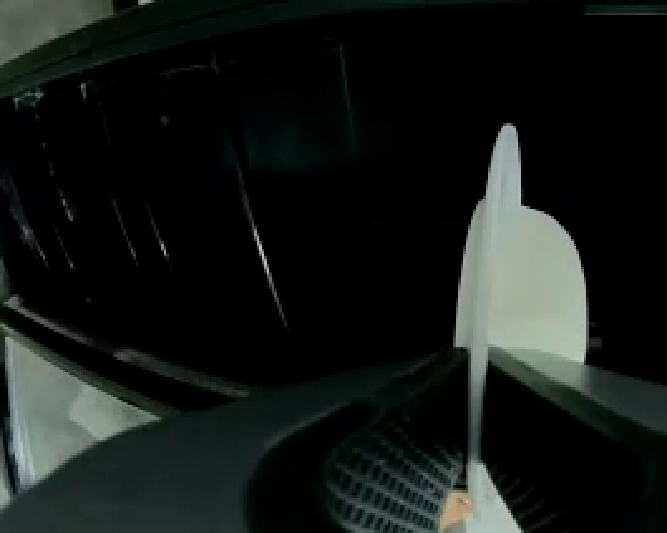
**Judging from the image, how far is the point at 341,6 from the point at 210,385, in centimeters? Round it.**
Around 35cm, point to point.

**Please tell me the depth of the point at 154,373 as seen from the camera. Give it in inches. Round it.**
It's about 16in away.

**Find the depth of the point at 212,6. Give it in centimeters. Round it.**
Somewhere near 21cm.

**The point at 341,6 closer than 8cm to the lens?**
no

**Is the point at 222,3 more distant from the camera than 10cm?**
yes

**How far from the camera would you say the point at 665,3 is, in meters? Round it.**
Somewhere near 0.10m.

